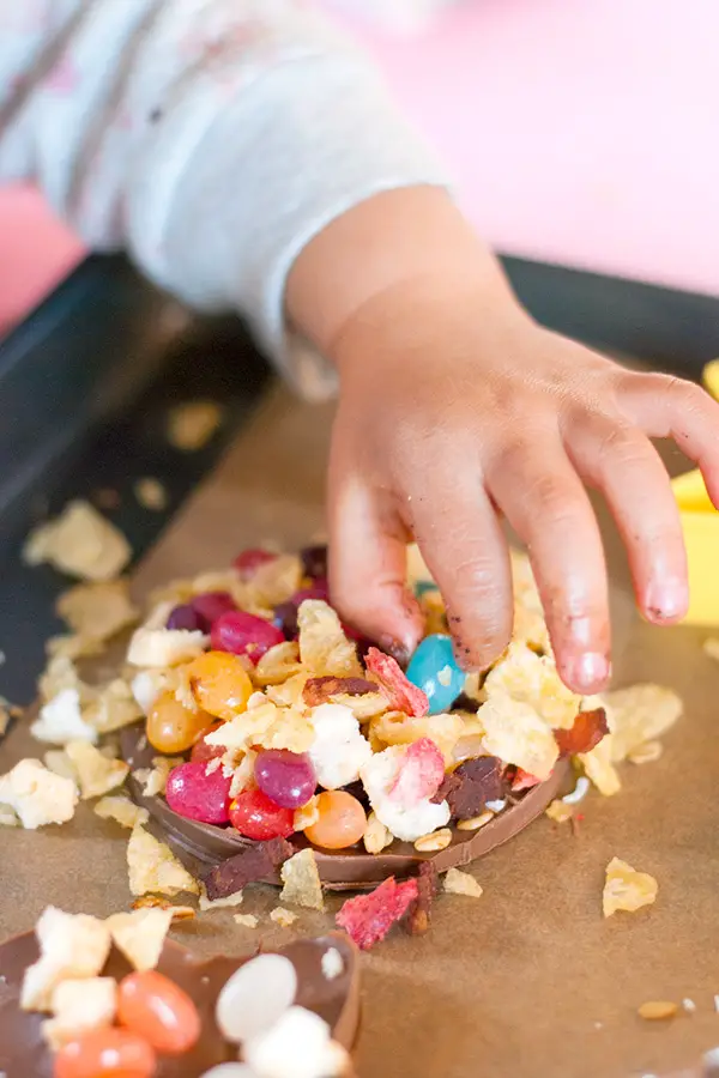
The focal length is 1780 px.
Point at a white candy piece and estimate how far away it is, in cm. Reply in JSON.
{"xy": [255, 997], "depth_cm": 32.9}
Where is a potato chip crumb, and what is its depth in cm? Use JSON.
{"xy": [79, 544], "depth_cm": 46.3}
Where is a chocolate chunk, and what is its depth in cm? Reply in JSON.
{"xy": [247, 867], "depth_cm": 35.7}
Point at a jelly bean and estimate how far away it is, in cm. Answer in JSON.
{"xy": [158, 1011], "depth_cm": 32.1}
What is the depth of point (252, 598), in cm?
41.0
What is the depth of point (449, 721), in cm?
36.9
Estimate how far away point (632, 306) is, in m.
0.49
